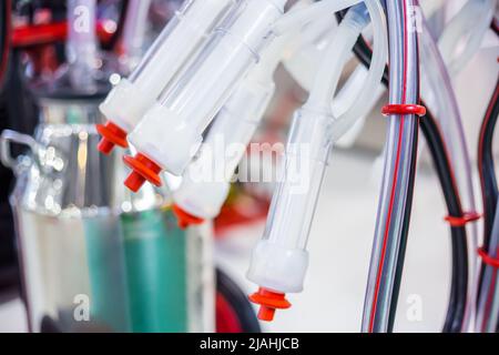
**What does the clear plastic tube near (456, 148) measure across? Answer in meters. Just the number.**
0.023

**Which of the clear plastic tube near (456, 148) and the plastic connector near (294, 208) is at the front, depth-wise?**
plastic connector

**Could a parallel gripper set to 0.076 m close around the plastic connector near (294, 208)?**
yes

